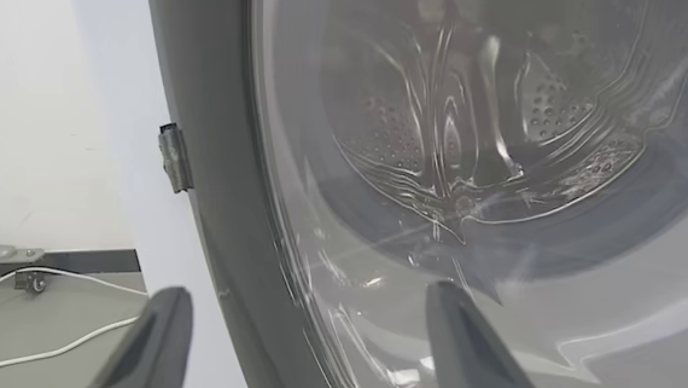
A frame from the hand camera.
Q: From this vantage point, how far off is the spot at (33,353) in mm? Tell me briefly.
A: 963 millimetres from the camera.
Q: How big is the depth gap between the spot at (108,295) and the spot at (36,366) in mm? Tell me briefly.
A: Around 181 millimetres, I think.
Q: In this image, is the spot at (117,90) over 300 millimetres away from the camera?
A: yes
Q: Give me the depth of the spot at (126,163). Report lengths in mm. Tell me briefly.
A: 442 millimetres from the camera.
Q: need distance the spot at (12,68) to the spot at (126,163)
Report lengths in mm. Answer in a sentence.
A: My estimate is 734 millimetres.
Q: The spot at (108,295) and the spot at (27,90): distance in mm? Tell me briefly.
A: About 395 millimetres apart.
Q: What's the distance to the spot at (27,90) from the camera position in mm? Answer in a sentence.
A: The depth is 1037 millimetres.
